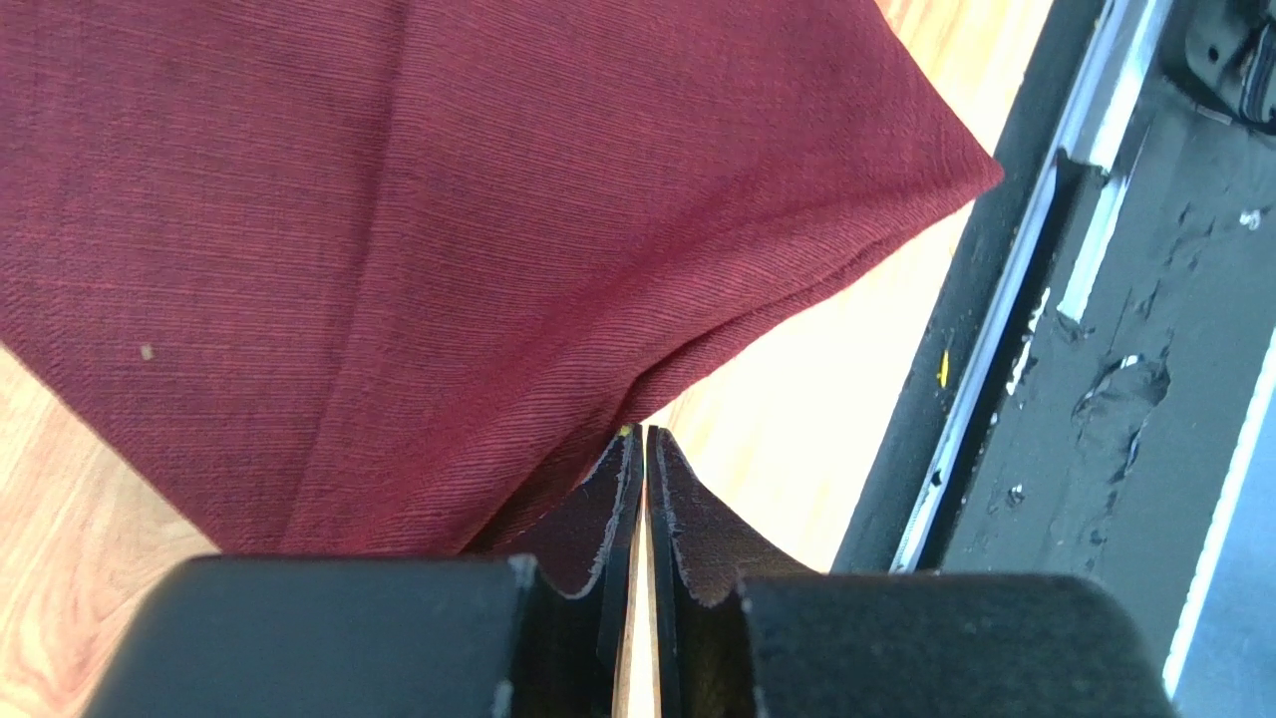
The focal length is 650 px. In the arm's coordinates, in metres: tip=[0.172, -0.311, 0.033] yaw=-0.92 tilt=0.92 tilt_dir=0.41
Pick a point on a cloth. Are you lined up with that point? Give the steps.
Cloth: at (405, 227)
Spot straight below the gripper: (618, 437)
Offset right in the picture ≈ -0.054 m
Offset up in the picture ≈ 0.050 m
Picture right, in the arm's axes = (cos(yaw), sin(yaw)) = (cos(-0.92), sin(-0.92)) = (0.606, -0.796)
Picture up, in the arm's axes = (-sin(yaw), cos(yaw)) = (0.796, 0.606)
Move = offset right · picture right + offset up · picture up = -0.054 · (0.606, -0.796) + 0.050 · (0.796, 0.606) = (0.007, 0.073) m
New position = tip + move = (0.172, -0.311) + (0.007, 0.073) = (0.179, -0.238) m
Distance to move = √(0.007² + 0.073²) = 0.073 m
Lined up (within 0.02 m)? 0.073 ≥ 0.02, so no
